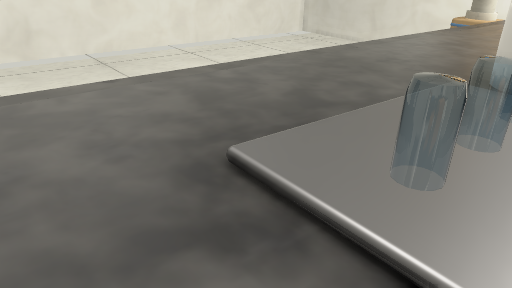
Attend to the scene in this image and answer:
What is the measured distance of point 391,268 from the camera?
6.71 inches

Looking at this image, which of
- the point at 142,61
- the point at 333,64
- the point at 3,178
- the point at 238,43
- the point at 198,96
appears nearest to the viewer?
the point at 3,178

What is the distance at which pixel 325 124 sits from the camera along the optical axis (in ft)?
0.973

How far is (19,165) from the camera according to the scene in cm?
24.8

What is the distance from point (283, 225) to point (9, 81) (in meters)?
3.777

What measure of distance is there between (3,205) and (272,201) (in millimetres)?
143

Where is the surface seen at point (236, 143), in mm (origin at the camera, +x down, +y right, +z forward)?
(0, -14, 289)

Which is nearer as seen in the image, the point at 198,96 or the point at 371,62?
the point at 198,96

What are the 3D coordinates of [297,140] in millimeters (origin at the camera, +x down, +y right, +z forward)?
(-2, 28, 268)

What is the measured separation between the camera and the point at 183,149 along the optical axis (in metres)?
0.277

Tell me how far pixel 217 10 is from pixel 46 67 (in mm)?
2312

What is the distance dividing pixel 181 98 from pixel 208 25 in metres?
5.065

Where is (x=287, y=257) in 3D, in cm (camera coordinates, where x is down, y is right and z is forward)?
(5.1, 1.4, 17.9)

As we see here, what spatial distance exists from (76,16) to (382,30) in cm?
374.0

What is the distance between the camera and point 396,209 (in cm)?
19.5

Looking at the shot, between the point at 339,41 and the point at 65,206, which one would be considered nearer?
the point at 65,206

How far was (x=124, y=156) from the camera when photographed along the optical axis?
0.867 ft

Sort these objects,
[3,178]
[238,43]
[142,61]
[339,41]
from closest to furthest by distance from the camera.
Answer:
[3,178], [142,61], [238,43], [339,41]

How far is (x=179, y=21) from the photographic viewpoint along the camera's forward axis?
16.056 ft

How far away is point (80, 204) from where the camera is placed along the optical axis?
8.33 inches

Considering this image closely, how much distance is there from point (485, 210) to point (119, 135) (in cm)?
24.2

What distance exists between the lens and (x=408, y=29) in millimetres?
4968

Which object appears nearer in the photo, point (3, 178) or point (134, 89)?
point (3, 178)
